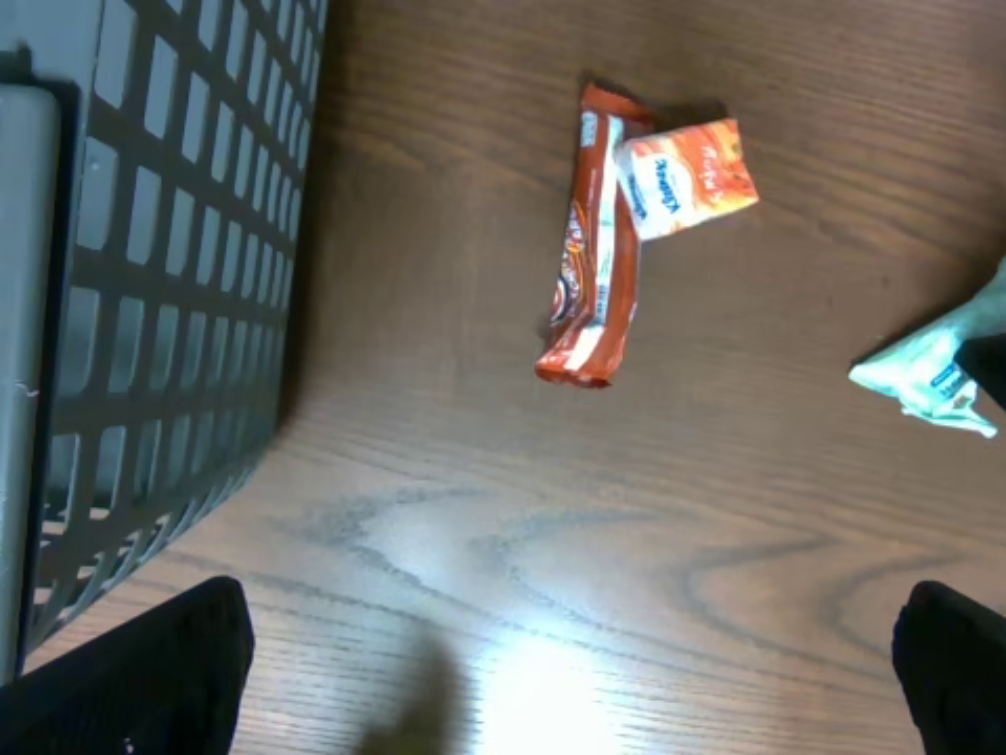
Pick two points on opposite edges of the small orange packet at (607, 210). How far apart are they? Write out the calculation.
Real size ≈ 16.7 cm
Edge pixels: (577, 385), (627, 100)
Size in the image = √((627 - 577)² + (385 - 100)²) = 289 px
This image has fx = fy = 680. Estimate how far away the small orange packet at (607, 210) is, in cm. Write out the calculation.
Depth = focal length × real size / size in the image = 680 × 16.7 / 289 = 39.3 cm
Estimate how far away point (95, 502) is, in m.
0.201
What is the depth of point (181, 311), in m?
0.225
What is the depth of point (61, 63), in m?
0.146
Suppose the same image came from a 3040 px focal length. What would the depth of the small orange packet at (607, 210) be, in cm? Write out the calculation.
Depth = focal length × real size / size in the image = 3040 × 16.7 / 289 = 175.7 cm
